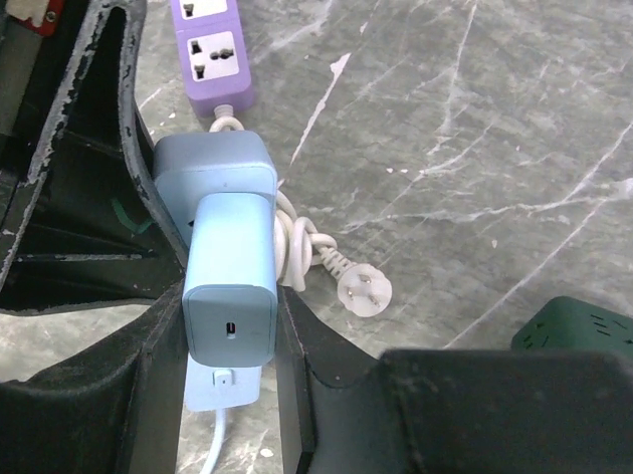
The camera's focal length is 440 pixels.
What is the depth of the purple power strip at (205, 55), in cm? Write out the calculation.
Real span: about 4.8 cm
Edges: (180, 60), (246, 49)
Span in the image = sqrt((246 - 180)^2 + (60 - 49)^2) = 67 px
Depth = focal length * real span / span in the image = 440 * 4.8 / 67 = 31.5 cm
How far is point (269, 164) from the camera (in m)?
0.152
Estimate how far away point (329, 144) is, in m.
0.335
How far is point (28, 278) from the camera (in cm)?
13.7
